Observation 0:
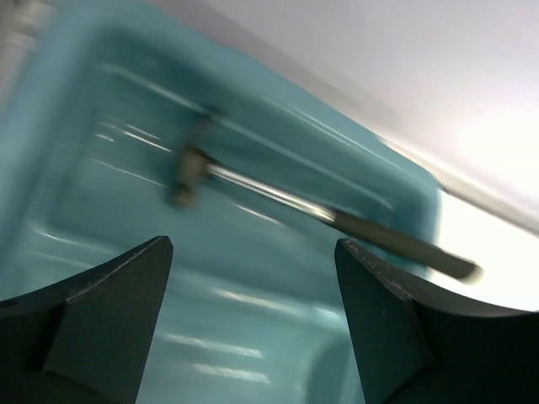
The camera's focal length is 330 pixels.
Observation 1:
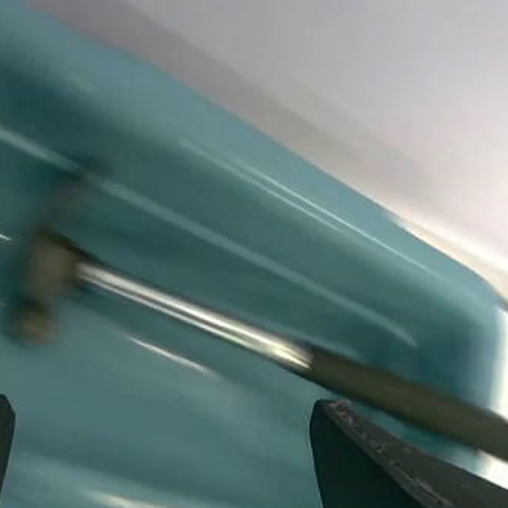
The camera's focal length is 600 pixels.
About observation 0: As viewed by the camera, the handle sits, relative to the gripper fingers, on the right.
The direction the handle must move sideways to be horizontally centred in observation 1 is left.
